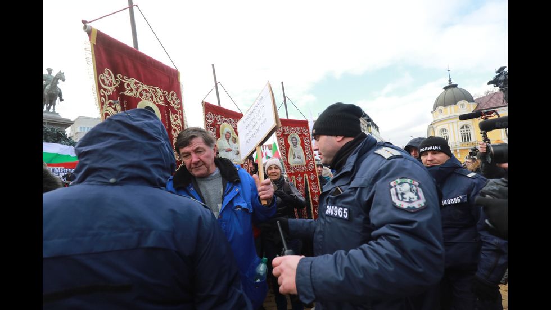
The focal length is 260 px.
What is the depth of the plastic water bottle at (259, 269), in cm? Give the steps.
Opposite edges: (263, 257), (259, 282)
True size ≈ 20.9 cm
Apparent size = √((263 − 259)² + (282 − 257)²) = 25 px
Distance = focal length × true size ÷ apparent size = 260 × 20.9 ÷ 25 = 217.4 cm
